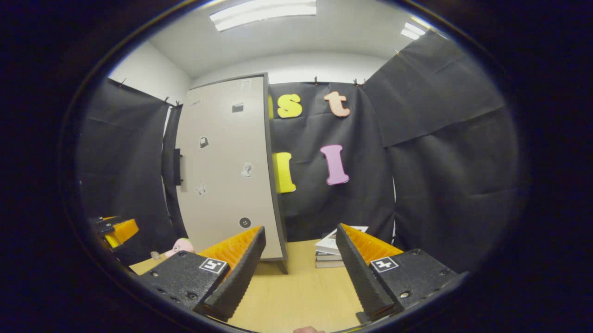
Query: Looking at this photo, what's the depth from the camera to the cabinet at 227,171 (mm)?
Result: 432 millimeters
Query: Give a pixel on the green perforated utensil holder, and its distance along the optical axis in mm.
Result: I'd need a view that shows the green perforated utensil holder, and this one doesn't.
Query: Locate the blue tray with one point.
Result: I don't see a blue tray.
